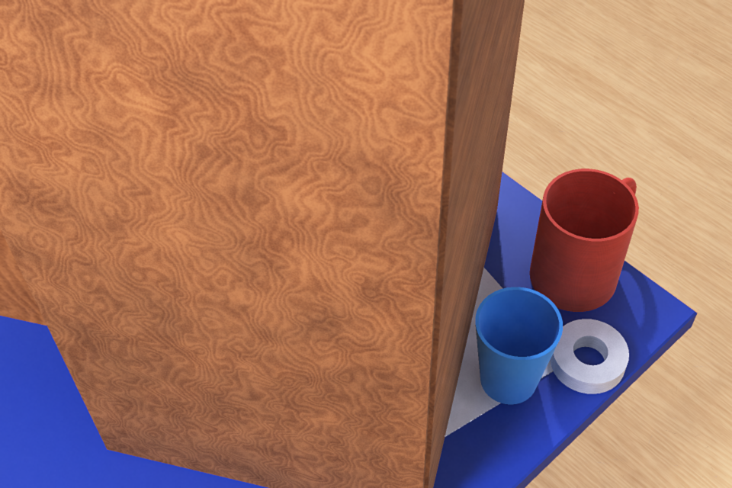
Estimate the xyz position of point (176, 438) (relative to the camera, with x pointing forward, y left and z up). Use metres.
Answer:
(0.851, 0.158, -0.163)

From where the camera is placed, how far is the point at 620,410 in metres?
1.595

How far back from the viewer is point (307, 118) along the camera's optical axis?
0.503 metres

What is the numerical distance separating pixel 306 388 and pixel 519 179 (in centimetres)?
123.4

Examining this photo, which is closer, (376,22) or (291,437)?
(376,22)

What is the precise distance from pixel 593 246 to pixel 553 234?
0.037 meters

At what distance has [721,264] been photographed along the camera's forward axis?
1764mm

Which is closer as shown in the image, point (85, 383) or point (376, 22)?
point (376, 22)

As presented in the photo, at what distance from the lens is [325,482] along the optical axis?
2.766 ft

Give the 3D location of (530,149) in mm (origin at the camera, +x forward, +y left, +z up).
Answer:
(1938, -313, 179)

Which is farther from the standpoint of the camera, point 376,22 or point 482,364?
point 482,364

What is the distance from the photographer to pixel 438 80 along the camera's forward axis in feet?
1.513

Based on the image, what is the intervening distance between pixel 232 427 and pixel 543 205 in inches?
13.59

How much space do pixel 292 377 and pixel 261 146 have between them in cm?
23.6

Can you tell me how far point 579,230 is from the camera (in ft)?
3.356

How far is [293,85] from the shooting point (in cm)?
48.7

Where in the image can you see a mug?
[577,258]

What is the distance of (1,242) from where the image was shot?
70.8 cm
